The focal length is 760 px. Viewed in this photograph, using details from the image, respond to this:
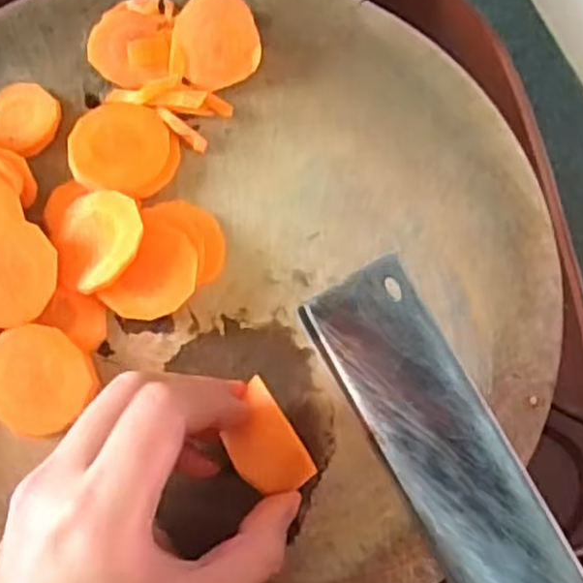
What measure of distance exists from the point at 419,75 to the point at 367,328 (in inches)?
7.35

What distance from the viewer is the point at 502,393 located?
34.3 centimetres

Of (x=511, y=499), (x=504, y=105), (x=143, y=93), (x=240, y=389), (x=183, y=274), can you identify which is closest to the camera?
(x=511, y=499)

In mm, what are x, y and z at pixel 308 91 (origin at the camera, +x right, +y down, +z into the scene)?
(8, -101, 388)

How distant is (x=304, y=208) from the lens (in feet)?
1.22

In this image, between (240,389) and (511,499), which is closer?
(511,499)

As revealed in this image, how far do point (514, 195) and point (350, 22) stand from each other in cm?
12.3

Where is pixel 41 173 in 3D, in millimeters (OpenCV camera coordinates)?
(-122, -57, 368)

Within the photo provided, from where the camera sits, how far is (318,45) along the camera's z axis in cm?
39.5

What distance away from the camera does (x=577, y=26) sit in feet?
3.65

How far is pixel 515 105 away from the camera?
43.7 centimetres

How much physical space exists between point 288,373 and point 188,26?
6.88 inches

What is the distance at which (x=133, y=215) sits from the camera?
33.4cm

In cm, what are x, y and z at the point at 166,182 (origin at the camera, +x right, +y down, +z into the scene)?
(-6.0, -5.2, 36.5)

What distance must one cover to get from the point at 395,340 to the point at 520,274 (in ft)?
0.45

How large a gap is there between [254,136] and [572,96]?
2.343 ft

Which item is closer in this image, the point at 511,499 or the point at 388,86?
the point at 511,499

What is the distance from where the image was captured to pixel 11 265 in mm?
328

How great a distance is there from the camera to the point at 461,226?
1.205 ft

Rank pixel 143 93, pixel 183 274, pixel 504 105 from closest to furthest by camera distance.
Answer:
pixel 183 274
pixel 143 93
pixel 504 105

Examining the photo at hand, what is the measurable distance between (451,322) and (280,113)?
134 mm

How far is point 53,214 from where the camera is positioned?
1.158ft

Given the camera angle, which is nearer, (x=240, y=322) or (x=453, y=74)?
(x=240, y=322)
